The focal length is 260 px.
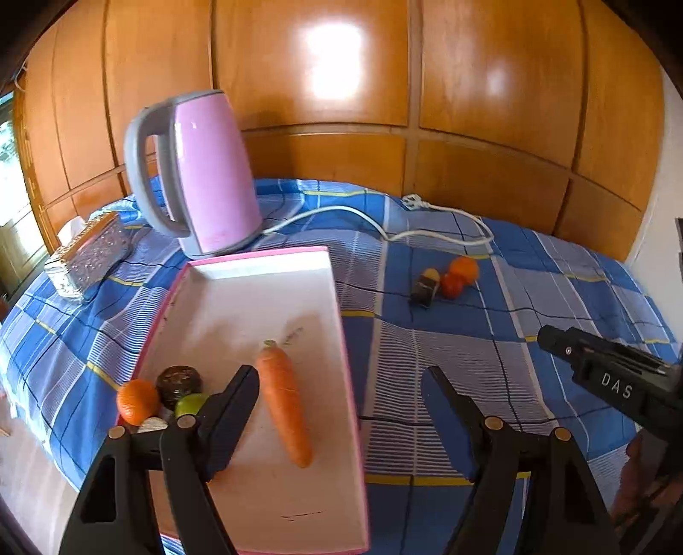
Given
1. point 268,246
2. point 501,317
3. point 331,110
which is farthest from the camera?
point 331,110

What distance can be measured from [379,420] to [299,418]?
61 mm

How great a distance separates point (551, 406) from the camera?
0.176 meters

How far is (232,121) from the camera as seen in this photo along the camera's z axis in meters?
0.279

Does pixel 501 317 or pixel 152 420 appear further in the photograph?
pixel 501 317

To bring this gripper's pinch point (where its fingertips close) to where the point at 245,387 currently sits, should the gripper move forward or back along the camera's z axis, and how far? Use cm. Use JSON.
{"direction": "back", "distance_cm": 3.8}

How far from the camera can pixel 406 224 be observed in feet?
1.372

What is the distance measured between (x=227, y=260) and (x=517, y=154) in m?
0.554

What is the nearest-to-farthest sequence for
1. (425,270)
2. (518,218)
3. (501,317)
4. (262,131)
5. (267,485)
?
(267,485)
(501,317)
(425,270)
(262,131)
(518,218)

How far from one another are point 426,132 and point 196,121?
387mm

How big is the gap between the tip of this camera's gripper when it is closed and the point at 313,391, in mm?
85

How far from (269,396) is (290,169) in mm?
448

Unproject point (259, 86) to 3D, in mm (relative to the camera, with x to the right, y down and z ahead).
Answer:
(-152, -402, 363)

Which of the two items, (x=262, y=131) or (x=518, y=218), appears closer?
(x=262, y=131)

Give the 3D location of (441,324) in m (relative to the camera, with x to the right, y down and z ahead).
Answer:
(0.109, 0.029, 0.265)

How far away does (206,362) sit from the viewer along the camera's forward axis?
0.722 ft

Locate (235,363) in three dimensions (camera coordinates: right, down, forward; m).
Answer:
(-0.095, 0.060, 0.221)

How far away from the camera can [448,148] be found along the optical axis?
0.407 m

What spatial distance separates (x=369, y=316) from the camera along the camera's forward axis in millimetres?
268

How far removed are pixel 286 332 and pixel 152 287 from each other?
23.7cm

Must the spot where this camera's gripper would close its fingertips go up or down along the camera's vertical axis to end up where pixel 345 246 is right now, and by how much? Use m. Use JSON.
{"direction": "up", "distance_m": 0.103}

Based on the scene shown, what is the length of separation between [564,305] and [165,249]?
662mm

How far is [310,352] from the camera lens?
0.758 feet

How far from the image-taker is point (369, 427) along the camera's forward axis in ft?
0.590

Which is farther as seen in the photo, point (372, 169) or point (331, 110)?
point (372, 169)

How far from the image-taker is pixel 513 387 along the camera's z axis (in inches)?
7.85

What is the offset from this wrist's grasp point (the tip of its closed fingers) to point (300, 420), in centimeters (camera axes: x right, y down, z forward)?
(-2.6, 5.0, 3.4)
